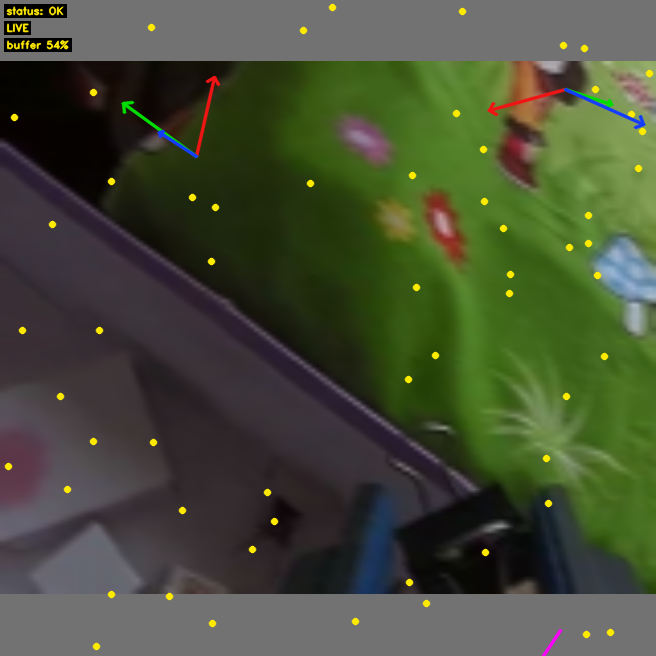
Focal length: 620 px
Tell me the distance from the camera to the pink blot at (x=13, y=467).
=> 0.249 m.
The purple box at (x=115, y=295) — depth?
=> 0.258 m.
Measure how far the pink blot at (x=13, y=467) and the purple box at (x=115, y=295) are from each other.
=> 0.090 m.
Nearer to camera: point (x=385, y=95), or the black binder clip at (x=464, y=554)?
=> The black binder clip at (x=464, y=554).
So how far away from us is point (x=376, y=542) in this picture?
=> 0.100 m.
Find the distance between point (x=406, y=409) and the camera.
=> 0.230 m.
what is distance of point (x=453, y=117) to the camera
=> 0.274 m.
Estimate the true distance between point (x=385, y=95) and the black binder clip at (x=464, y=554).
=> 0.194 m.
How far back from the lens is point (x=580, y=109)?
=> 0.352 m.
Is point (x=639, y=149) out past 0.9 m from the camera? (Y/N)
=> N.
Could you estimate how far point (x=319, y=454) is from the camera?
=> 0.260 m.
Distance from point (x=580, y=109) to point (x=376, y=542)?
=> 0.341 m.
